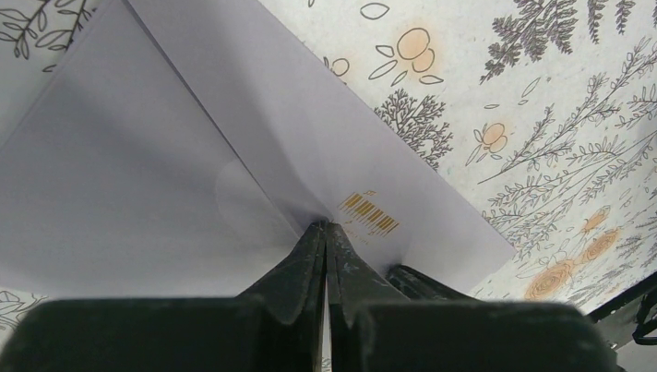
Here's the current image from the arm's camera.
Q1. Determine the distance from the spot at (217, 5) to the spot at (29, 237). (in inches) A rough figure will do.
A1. 3

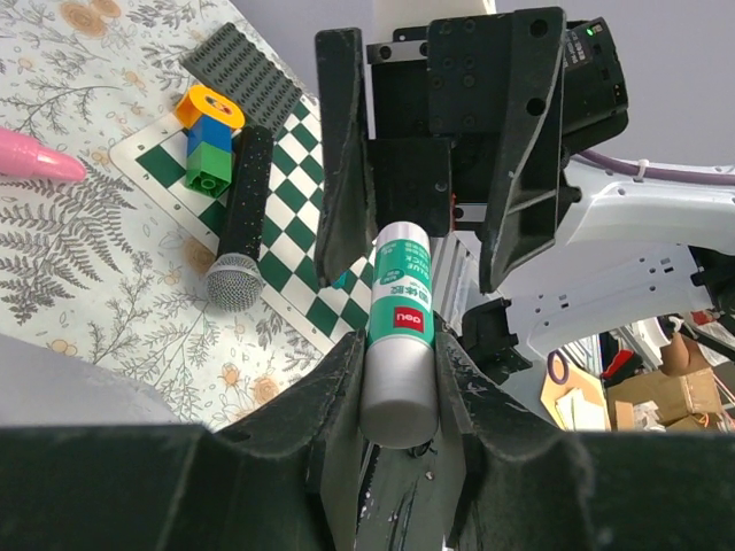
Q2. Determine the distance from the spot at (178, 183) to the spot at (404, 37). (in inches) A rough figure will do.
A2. 13

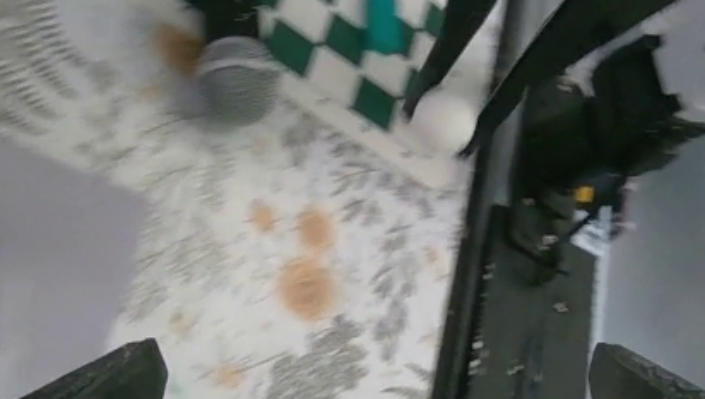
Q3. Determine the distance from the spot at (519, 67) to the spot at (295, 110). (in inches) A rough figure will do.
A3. 12

